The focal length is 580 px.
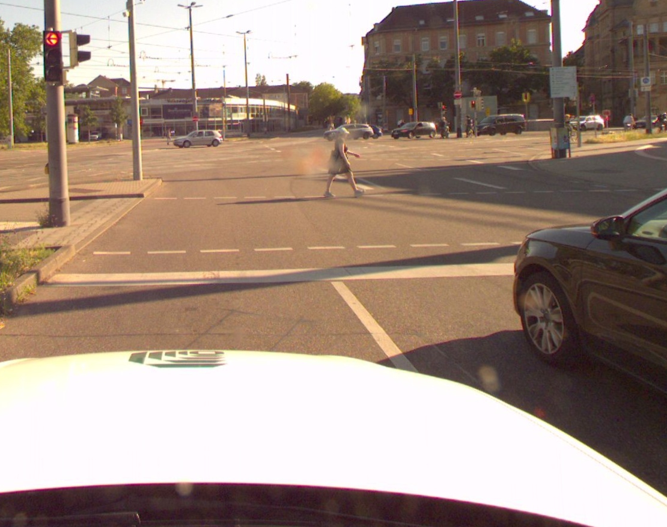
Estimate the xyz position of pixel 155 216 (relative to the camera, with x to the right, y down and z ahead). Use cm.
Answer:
(-313, -73, 1011)

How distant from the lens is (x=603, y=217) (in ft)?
12.3

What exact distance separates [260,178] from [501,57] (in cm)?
7143

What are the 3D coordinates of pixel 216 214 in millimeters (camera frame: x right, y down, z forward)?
(-2121, -814, 10547)

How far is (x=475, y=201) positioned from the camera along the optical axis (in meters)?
13.6

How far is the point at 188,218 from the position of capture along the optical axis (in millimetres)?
10045

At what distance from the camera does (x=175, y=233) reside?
8517 millimetres

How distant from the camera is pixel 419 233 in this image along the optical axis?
9224 millimetres

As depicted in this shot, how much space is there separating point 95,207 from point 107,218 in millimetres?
1531

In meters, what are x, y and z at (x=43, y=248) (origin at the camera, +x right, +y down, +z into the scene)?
(-3.37, -0.07, 6.41)

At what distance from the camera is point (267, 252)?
747 cm

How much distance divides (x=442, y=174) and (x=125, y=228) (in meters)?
13.2

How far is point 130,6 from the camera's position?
14.8 meters

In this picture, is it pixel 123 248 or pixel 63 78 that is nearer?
pixel 123 248

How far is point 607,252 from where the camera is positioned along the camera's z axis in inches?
152

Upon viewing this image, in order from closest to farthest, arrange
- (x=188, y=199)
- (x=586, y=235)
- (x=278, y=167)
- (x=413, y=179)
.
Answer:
(x=586, y=235) < (x=188, y=199) < (x=413, y=179) < (x=278, y=167)

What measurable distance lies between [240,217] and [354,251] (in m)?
3.08

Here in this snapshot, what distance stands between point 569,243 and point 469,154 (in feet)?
89.7

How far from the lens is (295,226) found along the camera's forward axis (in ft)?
30.9

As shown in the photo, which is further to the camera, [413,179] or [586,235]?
[413,179]

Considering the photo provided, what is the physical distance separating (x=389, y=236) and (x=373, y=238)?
12.6 inches

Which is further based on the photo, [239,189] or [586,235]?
[239,189]

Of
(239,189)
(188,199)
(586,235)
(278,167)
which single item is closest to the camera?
(586,235)
